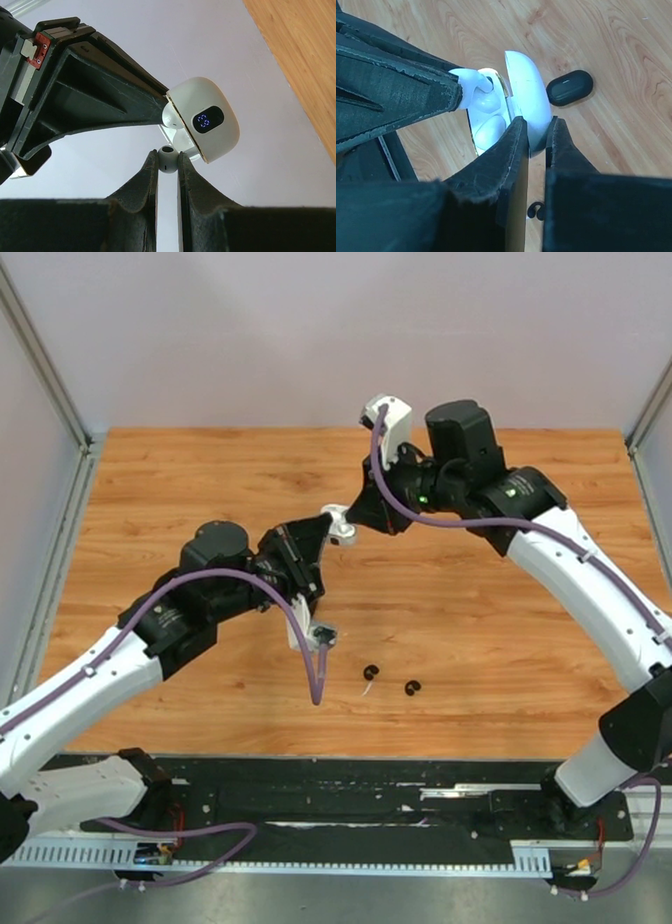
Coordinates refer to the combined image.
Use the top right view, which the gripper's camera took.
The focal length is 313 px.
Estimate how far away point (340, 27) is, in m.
0.149
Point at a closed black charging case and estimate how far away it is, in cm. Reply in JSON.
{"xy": [569, 87], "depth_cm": 42.1}
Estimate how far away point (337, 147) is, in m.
0.138
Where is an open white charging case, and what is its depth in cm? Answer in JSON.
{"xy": [527, 92], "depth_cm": 13.8}
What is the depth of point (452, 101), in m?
0.132
